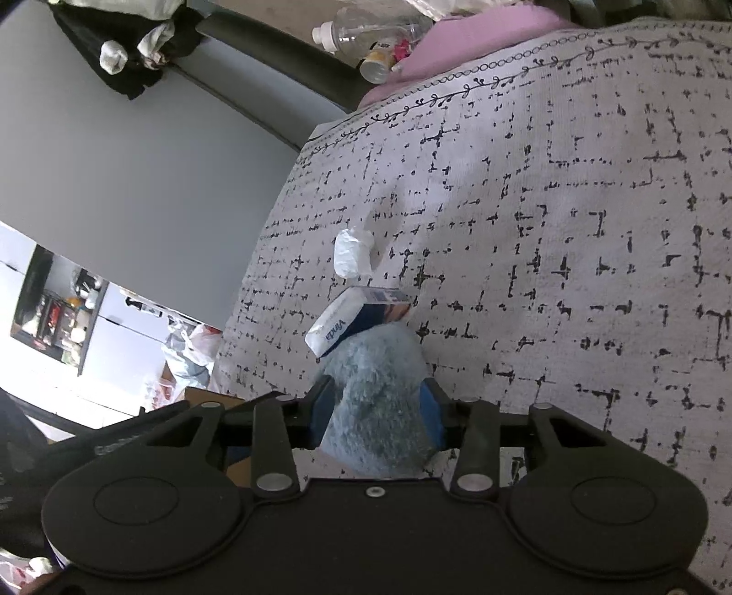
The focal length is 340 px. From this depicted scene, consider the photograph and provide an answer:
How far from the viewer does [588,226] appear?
166mm

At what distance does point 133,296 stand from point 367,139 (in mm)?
1454

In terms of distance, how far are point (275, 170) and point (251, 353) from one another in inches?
49.79

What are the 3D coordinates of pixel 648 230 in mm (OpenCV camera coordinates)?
(146, -38, 137)

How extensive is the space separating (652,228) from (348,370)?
186mm

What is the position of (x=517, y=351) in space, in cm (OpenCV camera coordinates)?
(7.7, 2.7, 17.4)

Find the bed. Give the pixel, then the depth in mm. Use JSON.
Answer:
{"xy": [572, 229], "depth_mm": 173}

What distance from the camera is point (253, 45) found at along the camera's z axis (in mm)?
480

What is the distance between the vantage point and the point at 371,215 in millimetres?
332

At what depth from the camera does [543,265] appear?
0.181m

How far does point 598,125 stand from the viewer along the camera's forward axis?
6.93 inches

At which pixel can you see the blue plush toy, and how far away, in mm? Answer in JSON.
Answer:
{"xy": [378, 403], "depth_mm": 161}

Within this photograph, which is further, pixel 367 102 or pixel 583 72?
pixel 367 102

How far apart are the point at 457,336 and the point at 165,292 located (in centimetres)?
131.6

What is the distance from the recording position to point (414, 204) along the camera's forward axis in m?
0.294

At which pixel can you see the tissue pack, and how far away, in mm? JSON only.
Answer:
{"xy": [352, 321], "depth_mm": 206}

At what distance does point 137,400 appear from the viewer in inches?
93.51

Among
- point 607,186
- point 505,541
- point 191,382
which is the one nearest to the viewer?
point 505,541

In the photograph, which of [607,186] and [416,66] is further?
[416,66]

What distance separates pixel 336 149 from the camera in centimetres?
44.1
